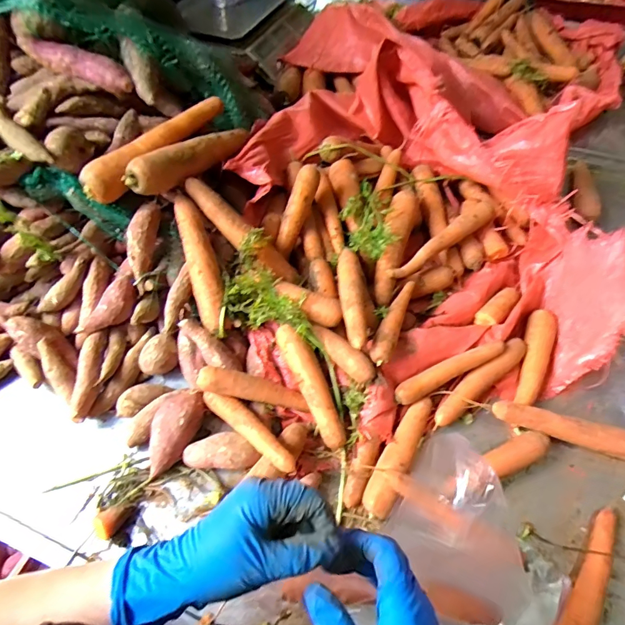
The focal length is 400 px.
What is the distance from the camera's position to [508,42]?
3.083ft

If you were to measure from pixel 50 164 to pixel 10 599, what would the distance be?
0.54m

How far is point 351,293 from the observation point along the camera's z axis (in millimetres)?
559

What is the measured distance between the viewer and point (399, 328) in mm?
555

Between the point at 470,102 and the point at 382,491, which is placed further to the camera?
the point at 470,102

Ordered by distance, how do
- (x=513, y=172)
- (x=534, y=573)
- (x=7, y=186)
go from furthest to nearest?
(x=513, y=172) → (x=7, y=186) → (x=534, y=573)

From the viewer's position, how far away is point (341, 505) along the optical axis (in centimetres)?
49.0

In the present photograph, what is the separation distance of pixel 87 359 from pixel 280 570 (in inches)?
16.88

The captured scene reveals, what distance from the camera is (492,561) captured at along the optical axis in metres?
0.38

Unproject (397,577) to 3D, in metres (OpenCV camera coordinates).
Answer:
(0.056, 0.176, 0.269)

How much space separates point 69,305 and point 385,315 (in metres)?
0.48

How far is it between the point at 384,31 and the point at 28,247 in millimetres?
798

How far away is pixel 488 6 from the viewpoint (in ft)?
3.35

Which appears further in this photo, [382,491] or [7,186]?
[7,186]

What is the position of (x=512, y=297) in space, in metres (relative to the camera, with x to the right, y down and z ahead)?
(0.305, -0.023, 0.619)

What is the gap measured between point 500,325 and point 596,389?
16.3cm

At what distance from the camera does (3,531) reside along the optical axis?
1.567ft

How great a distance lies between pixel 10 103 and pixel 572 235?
87.7 centimetres

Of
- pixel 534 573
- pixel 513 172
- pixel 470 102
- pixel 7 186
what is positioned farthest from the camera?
pixel 470 102

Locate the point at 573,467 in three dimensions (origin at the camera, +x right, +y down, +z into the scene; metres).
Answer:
(0.334, 0.198, 0.518)

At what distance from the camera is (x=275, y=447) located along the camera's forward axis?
1.575 feet

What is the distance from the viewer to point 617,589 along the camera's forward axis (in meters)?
0.45

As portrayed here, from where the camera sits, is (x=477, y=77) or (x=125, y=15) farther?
(x=477, y=77)
